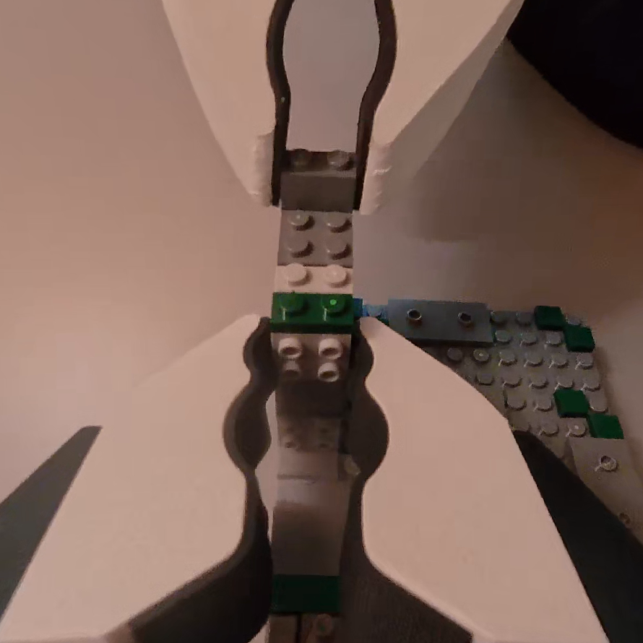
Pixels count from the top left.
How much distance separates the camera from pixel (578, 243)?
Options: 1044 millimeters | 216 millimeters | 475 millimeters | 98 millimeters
216 millimeters
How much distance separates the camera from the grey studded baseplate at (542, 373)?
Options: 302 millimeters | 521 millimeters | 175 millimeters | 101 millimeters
175 millimeters
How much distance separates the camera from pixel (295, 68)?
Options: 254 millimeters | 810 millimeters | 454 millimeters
254 millimeters
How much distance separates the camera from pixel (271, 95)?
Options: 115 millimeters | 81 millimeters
115 millimeters
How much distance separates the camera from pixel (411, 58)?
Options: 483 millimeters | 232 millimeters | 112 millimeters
112 millimeters
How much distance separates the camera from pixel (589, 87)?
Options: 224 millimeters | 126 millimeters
224 millimeters
